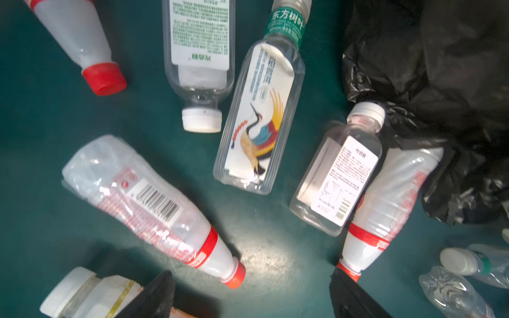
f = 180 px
If someone said the green neck label near x=287, y=23 is to the right of the red label near x=370, y=239 in this photo, would they be wrong?
(A) no (B) yes
B
Is it wrong to say the red label near x=370, y=239 isn't to the left of the green neck label near x=287, y=23?
(A) no (B) yes
A
If the photo were read like a map with north at the top, which of the red label near x=370, y=239 or the green neck label near x=287, y=23 would be further south?
(A) the green neck label (B) the red label
B
Cropping in from just one edge, from which edge, top or bottom, would the red label near x=370, y=239 survive longer than the red-labelled bottle near x=69, y=18?
(A) top (B) bottom
A
